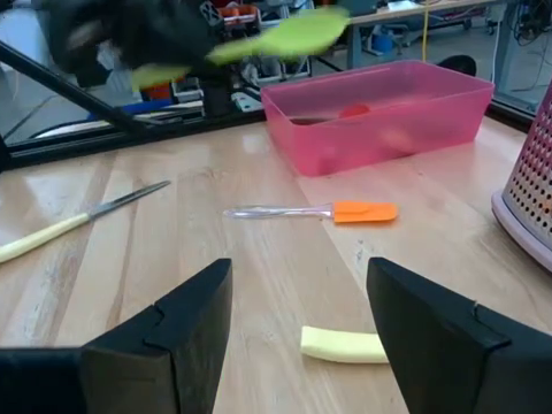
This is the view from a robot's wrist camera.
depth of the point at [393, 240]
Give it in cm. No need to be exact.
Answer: 33 cm
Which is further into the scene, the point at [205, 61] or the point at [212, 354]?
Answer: the point at [205, 61]
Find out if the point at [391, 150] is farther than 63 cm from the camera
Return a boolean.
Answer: false
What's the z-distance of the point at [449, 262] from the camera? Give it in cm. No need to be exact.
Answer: 30 cm
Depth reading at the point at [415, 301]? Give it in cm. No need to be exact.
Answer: 8 cm
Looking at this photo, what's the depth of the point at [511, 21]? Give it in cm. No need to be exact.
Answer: 270 cm
